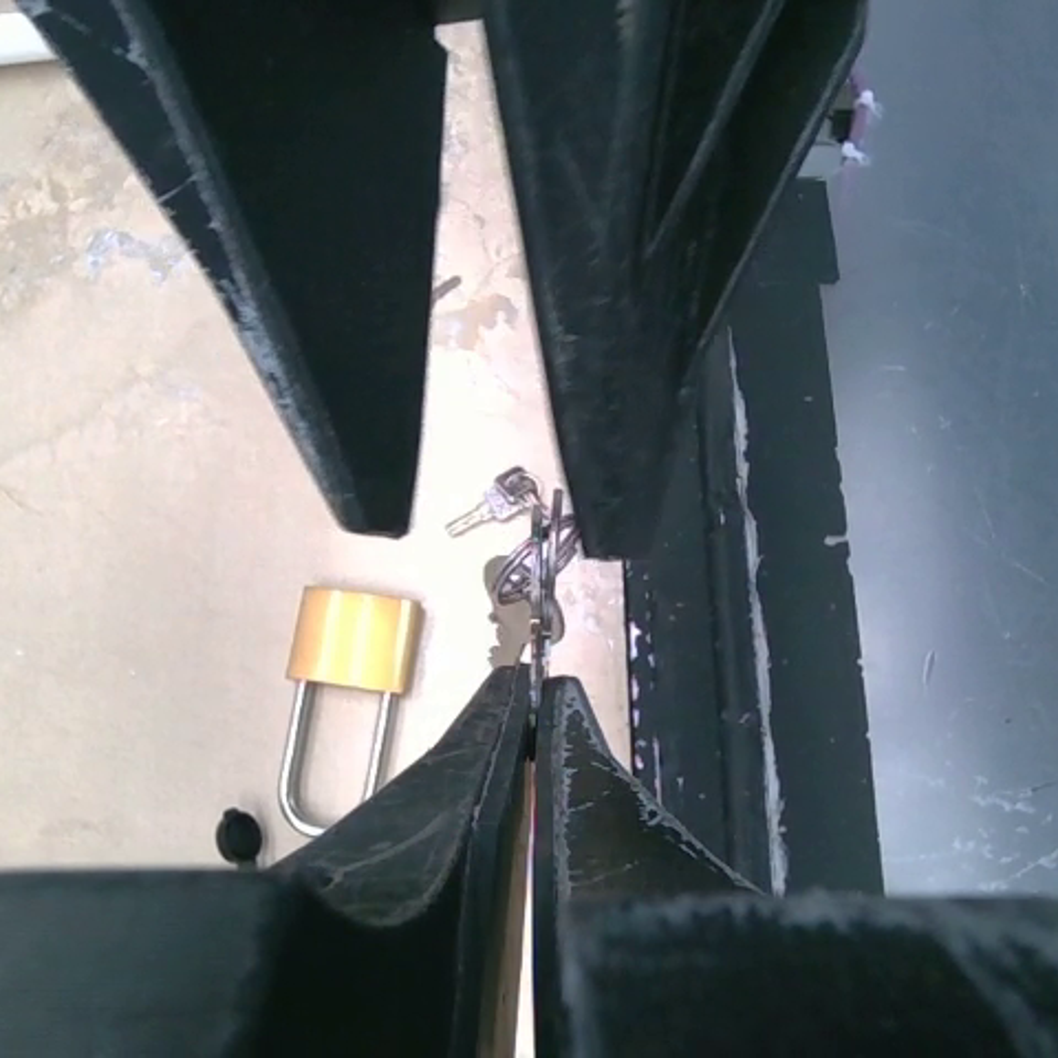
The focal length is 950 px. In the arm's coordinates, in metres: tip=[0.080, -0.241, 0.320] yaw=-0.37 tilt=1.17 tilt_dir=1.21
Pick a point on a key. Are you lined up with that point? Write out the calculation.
Key: at (512, 497)
Spot straight below the gripper: (579, 803)
Gap right in the image ≈ -0.034 m
Gap up in the image ≈ 0.150 m
Image right, in the arm's axes = (cos(yaw), sin(yaw)) = (cos(-0.37), sin(-0.37)) = (0.932, -0.362)
Image up, in the arm's axes = (-sin(yaw), cos(yaw)) = (0.362, 0.932)
Move = gap right · image right + gap up · image up = -0.034 · (0.932, -0.362) + 0.150 · (0.362, 0.932) = (0.023, 0.152) m
New position = tip + move = (0.080, -0.241) + (0.023, 0.152) = (0.103, -0.089) m
Distance to move = √(0.023² + 0.152²) = 0.154 m
Lined up (within 0.02 m)? 0.154 ≥ 0.02, so no
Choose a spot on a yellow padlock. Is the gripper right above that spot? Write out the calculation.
Yellow padlock: at (355, 627)
Spot straight below the gripper: (579, 803)
Gap right in the image ≈ -0.105 m
Gap up in the image ≈ 0.079 m
Image right, in the arm's axes = (cos(yaw), sin(yaw)) = (cos(-0.37), sin(-0.37)) = (0.932, -0.362)
Image up, in the arm's axes = (-sin(yaw), cos(yaw)) = (0.362, 0.932)
Move = gap right · image right + gap up · image up = -0.105 · (0.932, -0.362) + 0.079 · (0.362, 0.932) = (-0.069, 0.112) m
New position = tip + move = (0.080, -0.241) + (-0.069, 0.112) = (0.011, -0.129) m
Distance to move = √((-0.069)² + 0.112²) = 0.132 m
Lined up (within 0.02 m)? 0.132 ≥ 0.02, so no
